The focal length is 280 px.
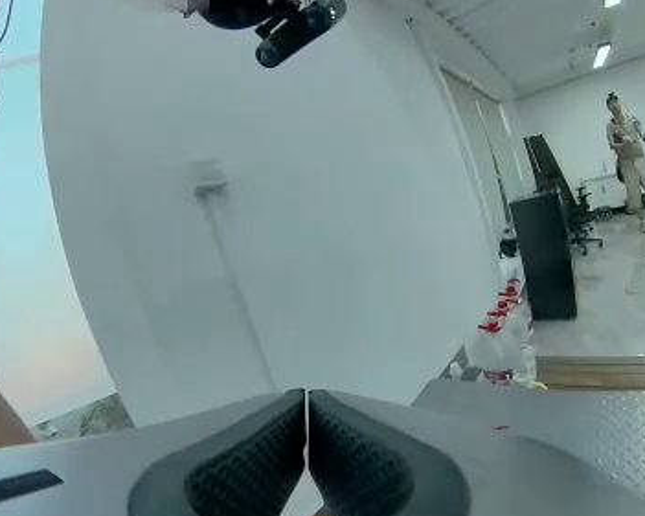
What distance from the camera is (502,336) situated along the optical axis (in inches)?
54.79

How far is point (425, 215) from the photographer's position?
134.1 cm

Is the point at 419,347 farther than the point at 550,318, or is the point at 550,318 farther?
the point at 550,318

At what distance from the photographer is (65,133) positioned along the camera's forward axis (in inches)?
17.16

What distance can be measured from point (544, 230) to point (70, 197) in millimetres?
2682

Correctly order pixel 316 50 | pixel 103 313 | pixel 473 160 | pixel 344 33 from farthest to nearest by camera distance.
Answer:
1. pixel 473 160
2. pixel 344 33
3. pixel 316 50
4. pixel 103 313

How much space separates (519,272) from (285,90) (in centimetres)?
268.5

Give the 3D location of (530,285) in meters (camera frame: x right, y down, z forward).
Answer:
(1.765, 0.237, 2.049)

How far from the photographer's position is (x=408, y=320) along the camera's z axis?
1.139 metres

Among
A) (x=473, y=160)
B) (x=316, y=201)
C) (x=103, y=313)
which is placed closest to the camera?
(x=103, y=313)

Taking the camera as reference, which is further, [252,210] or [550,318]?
[550,318]

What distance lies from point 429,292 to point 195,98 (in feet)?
3.987

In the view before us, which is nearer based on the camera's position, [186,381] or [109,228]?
[109,228]

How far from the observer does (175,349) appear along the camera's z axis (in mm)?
561

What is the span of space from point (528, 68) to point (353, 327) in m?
5.382

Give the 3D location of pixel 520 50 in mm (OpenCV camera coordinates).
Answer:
(2785, -2847, 2814)

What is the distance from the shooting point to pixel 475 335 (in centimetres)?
156.1

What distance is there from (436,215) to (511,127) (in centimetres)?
440.8

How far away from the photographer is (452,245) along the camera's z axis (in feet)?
4.966

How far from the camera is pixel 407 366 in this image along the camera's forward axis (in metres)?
1.096

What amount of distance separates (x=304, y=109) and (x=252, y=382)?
89.1cm

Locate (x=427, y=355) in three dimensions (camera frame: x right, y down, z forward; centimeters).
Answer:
(48.7, 45.1, 120.8)

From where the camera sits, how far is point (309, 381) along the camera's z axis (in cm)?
78.6
